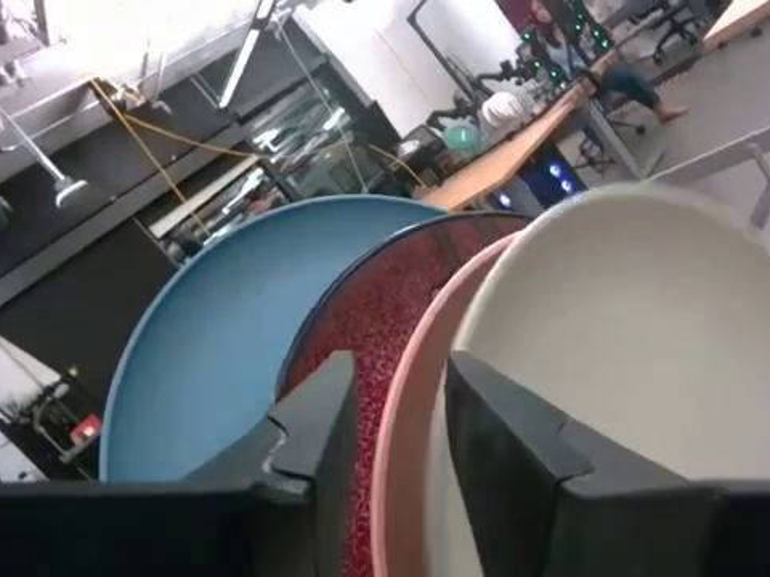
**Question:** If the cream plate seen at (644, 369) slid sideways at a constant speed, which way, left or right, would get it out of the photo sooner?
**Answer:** Right.

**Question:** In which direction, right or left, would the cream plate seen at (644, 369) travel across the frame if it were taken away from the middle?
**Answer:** Right.

